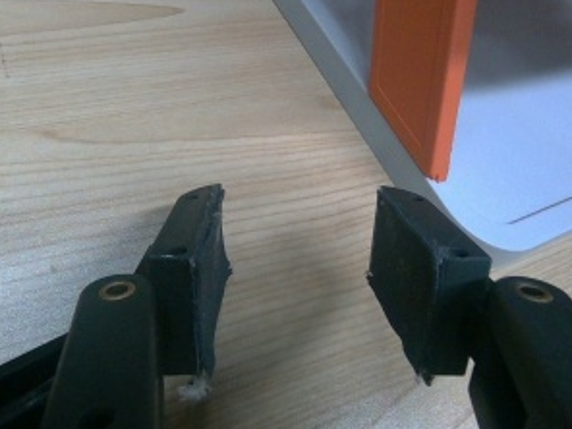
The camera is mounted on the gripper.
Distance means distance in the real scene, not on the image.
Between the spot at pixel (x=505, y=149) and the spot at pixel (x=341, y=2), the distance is 3.4 inches.
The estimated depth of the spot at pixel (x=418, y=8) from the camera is 4.7 inches.
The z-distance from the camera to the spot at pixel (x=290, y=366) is 4.0 inches.
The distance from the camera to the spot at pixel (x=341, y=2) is 6.7 inches.
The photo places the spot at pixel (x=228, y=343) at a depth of 3.9 inches.
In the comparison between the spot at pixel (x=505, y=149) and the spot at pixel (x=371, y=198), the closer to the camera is the spot at pixel (x=371, y=198).
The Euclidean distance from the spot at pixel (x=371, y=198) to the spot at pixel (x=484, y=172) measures 1.7 inches.
